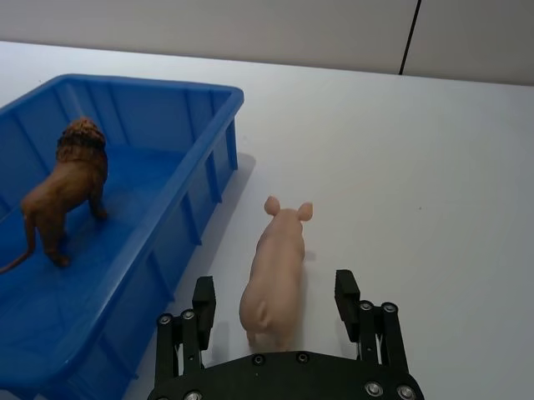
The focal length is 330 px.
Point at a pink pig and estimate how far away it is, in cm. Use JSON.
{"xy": [278, 267], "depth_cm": 17.3}
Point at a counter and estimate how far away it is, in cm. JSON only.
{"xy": [417, 167], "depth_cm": 31.6}
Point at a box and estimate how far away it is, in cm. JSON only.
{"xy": [201, 196], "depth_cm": 23.8}
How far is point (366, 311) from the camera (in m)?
0.146
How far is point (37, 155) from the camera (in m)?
0.282
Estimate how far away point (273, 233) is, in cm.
19.5
